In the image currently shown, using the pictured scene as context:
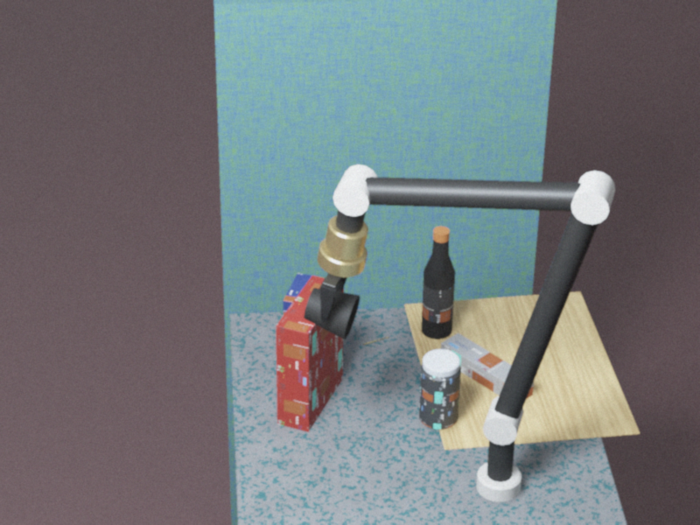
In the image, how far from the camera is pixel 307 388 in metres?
3.219

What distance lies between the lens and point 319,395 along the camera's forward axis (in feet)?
10.794

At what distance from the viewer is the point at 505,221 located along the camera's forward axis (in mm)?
3901

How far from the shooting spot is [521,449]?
3.244 meters

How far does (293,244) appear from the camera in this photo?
389.2 centimetres

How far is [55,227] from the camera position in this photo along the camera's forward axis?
5386mm

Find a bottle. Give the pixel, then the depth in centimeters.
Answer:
(438,289), 344.1 centimeters

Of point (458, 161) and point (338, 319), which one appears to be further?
point (458, 161)

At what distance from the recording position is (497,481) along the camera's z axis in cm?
311.9

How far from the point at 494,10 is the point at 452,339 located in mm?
673

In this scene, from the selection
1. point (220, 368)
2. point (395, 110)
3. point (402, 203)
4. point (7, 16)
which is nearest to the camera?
point (402, 203)

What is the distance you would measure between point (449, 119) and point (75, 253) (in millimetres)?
1848

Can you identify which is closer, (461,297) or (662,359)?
(461,297)

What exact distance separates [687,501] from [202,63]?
101.44 inches

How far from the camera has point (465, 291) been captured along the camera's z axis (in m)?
3.998

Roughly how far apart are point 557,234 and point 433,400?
2.224m

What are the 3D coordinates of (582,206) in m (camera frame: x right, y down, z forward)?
(0.352, -0.084, 2.760)

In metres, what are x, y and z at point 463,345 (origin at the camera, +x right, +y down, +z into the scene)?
(0.213, 0.156, 3.429)

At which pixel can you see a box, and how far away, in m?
(305, 364), 3.190 m
